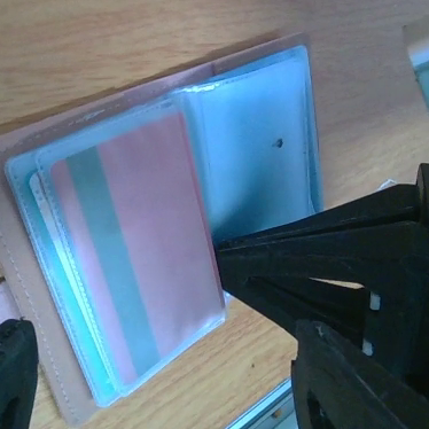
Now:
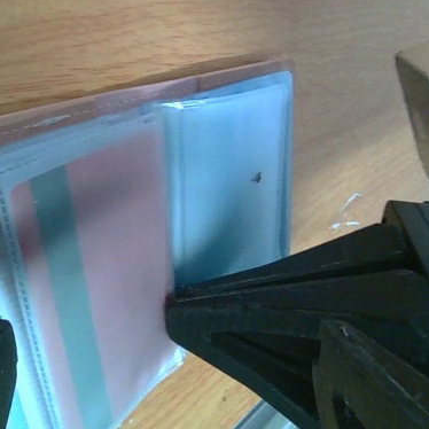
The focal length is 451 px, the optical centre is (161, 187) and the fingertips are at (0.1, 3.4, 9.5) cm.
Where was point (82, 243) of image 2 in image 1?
[118, 210]
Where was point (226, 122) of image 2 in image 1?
[242, 97]
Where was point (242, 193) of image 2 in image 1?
[266, 158]
